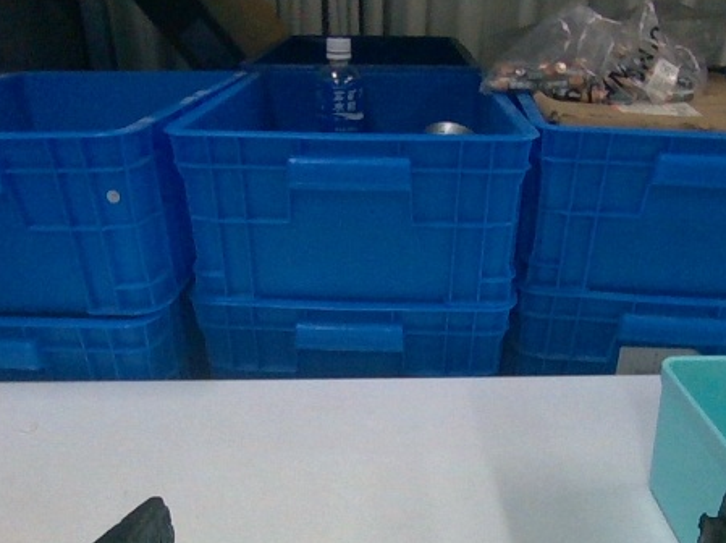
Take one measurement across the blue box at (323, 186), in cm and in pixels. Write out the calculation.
Real size ≈ 28.8 cm
Edges: (186, 186), (519, 186)
Size in pixels = 519 − 186 = 333 px
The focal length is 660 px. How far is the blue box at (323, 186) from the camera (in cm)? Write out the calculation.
Distance = focal length × real size ÷ size in pixels = 660 × 28.8 ÷ 333 = 57.1 cm
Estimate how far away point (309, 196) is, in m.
0.564
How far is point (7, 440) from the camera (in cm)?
51.8
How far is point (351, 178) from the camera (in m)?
0.540
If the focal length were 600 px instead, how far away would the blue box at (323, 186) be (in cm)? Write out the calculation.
Distance = focal length × real size ÷ size in pixels = 600 × 28.8 ÷ 333 = 51.9 cm
